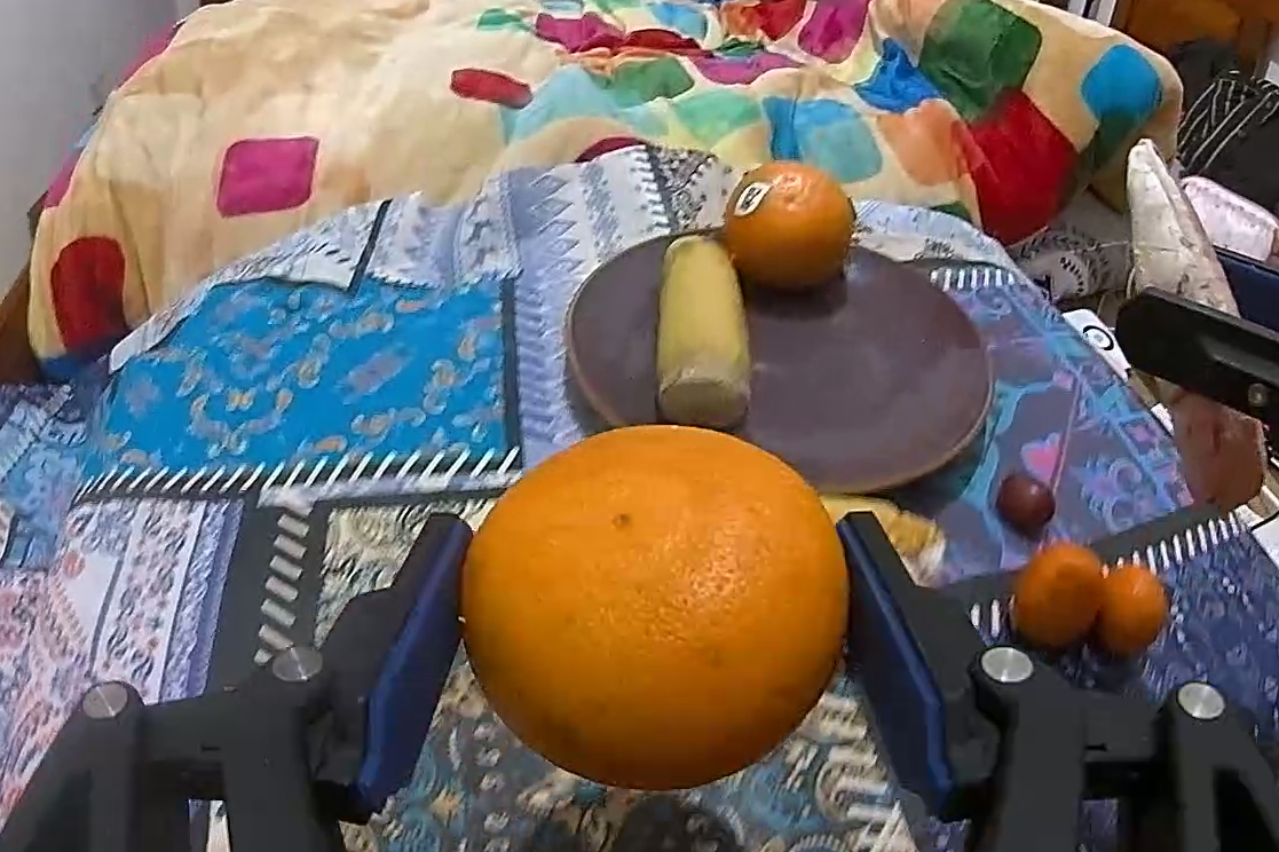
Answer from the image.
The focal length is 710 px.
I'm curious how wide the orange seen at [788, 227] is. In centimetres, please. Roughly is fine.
7 cm.

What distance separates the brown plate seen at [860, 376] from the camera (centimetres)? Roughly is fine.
32 cm.

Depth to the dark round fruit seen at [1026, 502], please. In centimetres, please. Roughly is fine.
25 cm.

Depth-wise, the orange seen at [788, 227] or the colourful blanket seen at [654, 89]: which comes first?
The orange.

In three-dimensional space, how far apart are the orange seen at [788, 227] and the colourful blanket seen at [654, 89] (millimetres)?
421 mm.

